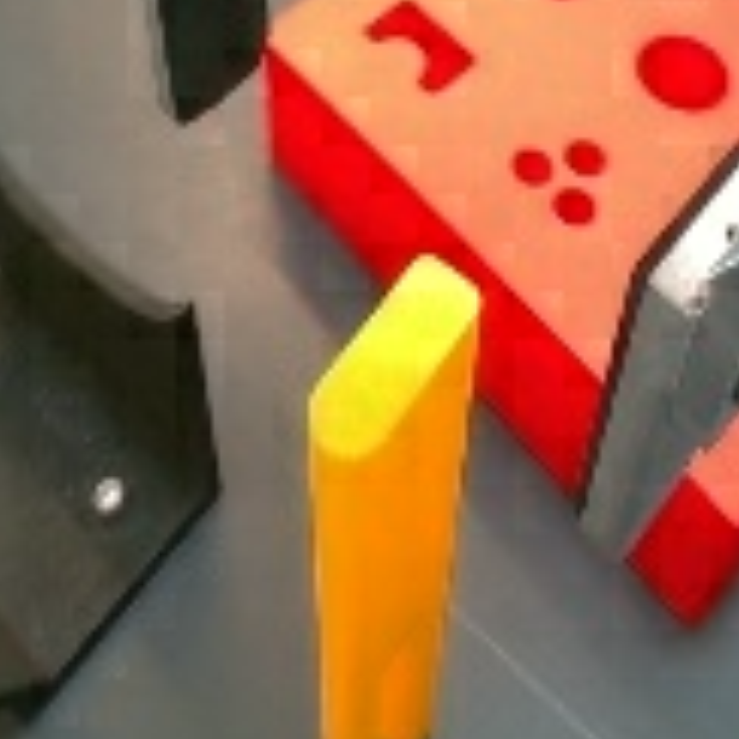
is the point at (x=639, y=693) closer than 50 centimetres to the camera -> Yes.
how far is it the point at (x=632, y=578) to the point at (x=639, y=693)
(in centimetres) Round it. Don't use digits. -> Three centimetres.
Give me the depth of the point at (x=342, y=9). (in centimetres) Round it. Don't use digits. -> Thirty-nine centimetres.
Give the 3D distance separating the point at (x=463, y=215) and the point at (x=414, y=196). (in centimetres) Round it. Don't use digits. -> Two centimetres.
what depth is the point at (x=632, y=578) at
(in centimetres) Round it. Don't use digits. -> Thirty-two centimetres.
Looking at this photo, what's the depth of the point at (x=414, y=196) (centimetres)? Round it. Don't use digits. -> Thirty-four centimetres.
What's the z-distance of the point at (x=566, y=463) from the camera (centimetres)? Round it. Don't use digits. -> Thirty-three centimetres.
